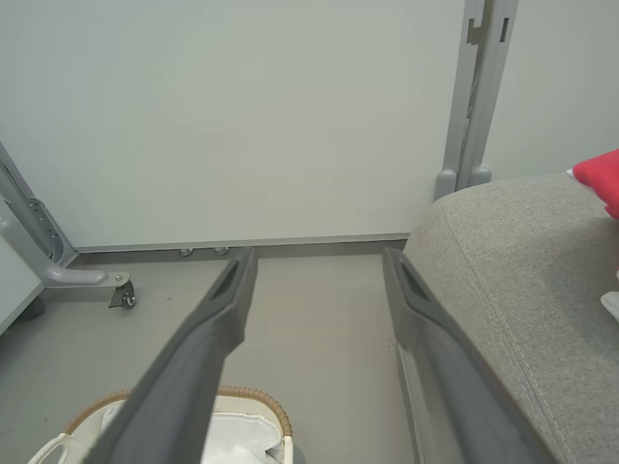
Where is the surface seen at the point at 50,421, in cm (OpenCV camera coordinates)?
(-49.2, 35.9, 55.7)

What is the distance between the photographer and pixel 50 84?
0.636 meters

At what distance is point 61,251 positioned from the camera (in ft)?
2.889

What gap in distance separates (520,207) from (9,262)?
3.208ft

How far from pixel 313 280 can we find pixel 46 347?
0.658 m

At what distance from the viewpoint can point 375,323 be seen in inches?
26.37

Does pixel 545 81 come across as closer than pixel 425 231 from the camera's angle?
No

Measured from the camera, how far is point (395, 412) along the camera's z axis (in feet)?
1.683

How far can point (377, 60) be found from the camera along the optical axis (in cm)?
57.6

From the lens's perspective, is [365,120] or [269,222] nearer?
[365,120]

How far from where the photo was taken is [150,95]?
637 mm

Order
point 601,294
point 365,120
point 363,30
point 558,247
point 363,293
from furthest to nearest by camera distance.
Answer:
point 363,293 > point 365,120 > point 363,30 > point 558,247 > point 601,294

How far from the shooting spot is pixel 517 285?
25.7cm

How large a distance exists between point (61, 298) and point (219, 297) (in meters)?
1.019

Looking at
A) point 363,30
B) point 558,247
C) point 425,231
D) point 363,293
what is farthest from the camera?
point 363,293

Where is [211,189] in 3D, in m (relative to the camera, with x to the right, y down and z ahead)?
(-0.227, -0.099, 0.750)

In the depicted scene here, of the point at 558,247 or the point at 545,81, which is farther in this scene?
the point at 545,81

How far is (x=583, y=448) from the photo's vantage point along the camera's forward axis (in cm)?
16.2

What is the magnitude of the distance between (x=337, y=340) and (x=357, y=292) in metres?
0.144

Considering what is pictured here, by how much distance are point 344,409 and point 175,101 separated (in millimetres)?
660

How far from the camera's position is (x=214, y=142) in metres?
0.684

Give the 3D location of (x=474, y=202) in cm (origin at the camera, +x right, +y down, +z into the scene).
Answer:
(19.2, -3.4, 37.0)

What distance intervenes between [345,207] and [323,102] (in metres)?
0.236
